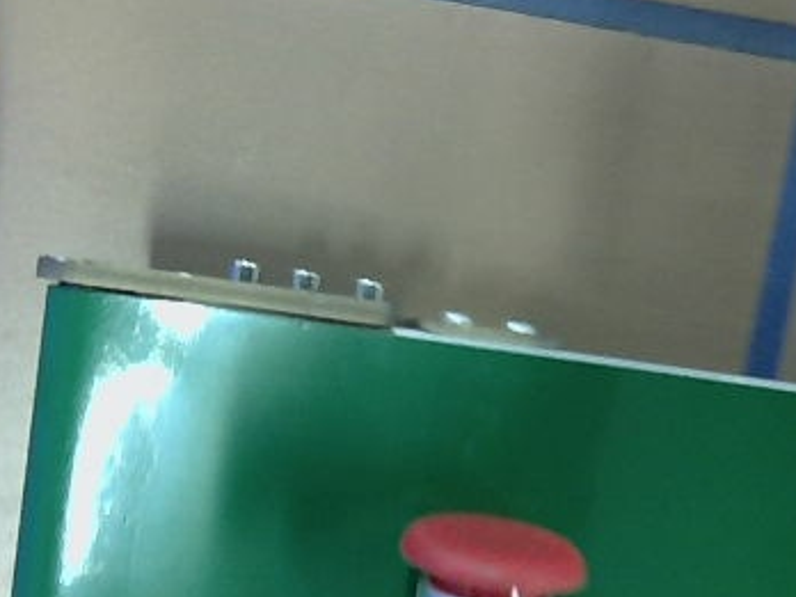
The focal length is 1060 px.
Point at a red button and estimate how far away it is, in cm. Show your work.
Location: (488, 559)
Edge pixels: (402, 537), (584, 583)
Size in the image = √((584 − 402)² + (583 − 537)²) = 188 px
Physical size ≈ 4.2 cm
Distance = focal length × physical size / size in the image = 1060 × 4.2 / 188 = 23.7 cm
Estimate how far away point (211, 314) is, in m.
0.237
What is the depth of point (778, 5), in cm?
30.0
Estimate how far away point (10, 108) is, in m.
0.301
